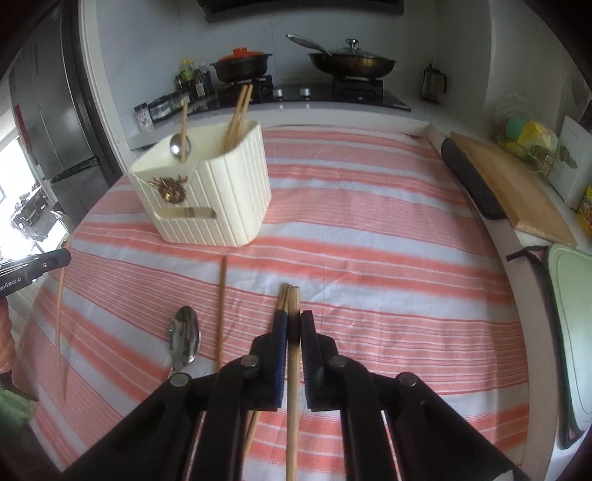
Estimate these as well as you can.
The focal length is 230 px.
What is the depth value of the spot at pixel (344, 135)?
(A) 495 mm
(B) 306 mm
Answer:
A
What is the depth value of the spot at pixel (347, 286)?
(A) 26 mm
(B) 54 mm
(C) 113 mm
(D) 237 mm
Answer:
D
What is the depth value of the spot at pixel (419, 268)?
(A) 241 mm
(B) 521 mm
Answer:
A
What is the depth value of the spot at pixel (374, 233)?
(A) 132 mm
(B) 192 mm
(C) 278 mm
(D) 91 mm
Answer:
C
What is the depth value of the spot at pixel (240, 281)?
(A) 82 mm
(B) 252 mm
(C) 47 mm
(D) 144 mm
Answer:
B
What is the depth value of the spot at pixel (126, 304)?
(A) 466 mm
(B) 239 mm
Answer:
B
